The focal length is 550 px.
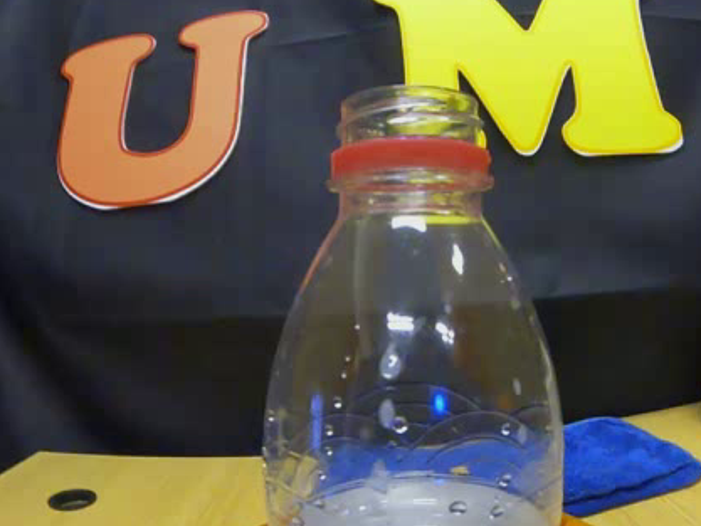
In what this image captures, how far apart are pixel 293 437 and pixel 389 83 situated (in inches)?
21.55

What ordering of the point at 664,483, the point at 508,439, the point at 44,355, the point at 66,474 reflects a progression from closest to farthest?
the point at 508,439
the point at 664,483
the point at 66,474
the point at 44,355

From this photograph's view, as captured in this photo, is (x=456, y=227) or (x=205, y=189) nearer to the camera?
(x=456, y=227)

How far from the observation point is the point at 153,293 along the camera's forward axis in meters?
0.580

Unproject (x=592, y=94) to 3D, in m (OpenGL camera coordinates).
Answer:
(0.262, 0.218, -0.523)

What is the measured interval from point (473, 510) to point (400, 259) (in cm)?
5.0

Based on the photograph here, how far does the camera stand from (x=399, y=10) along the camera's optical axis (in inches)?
22.16

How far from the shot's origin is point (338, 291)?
93 mm

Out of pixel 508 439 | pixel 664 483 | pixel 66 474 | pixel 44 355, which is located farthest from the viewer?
pixel 44 355

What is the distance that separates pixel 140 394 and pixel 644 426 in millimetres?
591

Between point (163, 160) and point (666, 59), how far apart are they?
0.608 m

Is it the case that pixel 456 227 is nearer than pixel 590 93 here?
Yes

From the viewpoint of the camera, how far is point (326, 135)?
572 millimetres

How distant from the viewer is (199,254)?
0.577m

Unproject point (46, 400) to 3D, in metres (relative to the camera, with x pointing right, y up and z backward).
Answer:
(-0.422, -0.201, -0.620)

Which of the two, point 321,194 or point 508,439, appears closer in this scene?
point 508,439

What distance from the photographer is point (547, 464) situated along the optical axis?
8.6 cm

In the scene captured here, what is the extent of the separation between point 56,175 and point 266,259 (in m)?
0.322

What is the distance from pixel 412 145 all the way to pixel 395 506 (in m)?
0.070

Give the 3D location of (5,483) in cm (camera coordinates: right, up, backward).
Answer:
(-39.8, -26.4, -45.6)

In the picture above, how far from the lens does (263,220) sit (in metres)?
0.572

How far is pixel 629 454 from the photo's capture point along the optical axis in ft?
1.249

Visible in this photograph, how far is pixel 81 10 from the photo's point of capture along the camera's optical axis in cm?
65.4
